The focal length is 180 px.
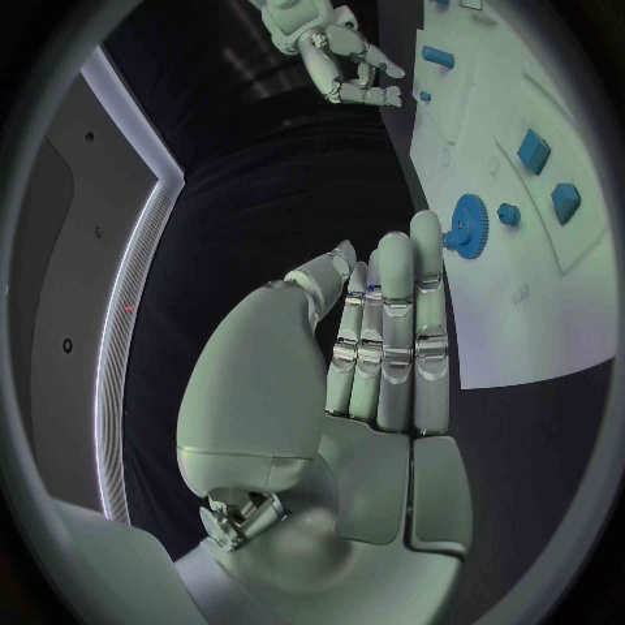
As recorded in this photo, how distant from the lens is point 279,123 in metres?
1.115

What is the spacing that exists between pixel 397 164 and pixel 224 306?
41.63 inches

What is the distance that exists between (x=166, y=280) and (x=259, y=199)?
0.852 metres

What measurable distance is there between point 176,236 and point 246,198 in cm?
73.6

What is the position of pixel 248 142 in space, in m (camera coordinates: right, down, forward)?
(-0.552, -1.126, 1.144)

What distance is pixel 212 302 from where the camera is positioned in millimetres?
826

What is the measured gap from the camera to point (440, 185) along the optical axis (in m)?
0.210

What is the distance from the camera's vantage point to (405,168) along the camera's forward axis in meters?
0.336

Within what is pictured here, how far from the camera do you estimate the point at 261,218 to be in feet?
2.867

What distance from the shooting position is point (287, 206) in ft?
2.774

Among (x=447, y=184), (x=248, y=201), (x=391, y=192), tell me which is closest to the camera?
(x=447, y=184)

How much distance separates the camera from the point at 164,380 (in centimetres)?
80.2

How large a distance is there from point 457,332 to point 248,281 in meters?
0.793

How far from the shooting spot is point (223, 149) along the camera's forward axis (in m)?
1.259

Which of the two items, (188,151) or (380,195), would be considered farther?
(188,151)

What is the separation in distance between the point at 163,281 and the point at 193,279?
42.0cm

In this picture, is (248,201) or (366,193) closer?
(366,193)

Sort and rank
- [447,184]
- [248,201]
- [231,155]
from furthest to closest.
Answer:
[231,155] → [248,201] → [447,184]

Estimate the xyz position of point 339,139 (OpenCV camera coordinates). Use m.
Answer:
(0.148, -0.865, 0.901)

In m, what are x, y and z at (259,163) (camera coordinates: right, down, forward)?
(-0.384, -0.833, 1.031)

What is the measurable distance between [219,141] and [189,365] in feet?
5.229

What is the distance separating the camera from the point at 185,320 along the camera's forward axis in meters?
0.859
